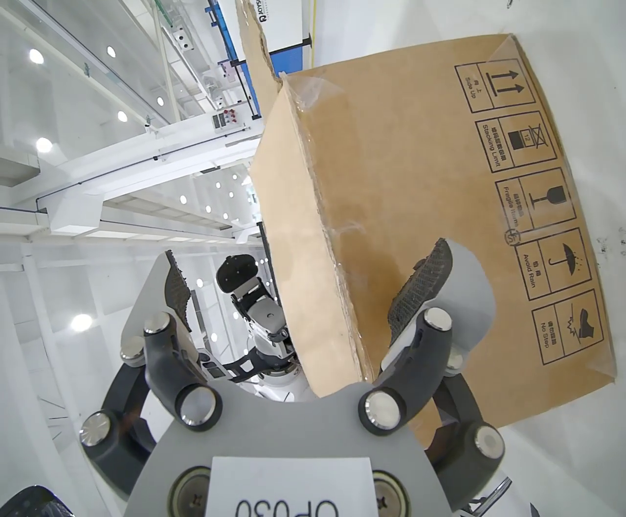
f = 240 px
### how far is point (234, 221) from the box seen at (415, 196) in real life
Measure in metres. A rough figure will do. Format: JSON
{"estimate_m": 6.7}

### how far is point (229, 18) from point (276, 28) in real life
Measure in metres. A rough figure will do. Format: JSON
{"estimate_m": 0.6}

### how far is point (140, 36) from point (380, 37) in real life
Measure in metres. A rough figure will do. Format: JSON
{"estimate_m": 5.5}

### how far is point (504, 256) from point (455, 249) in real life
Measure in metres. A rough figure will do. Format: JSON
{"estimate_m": 0.1}

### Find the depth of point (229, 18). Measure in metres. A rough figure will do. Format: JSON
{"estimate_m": 2.5}

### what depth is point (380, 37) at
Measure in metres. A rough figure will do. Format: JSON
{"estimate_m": 0.3}

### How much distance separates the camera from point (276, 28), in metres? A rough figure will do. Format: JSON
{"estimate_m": 2.8}

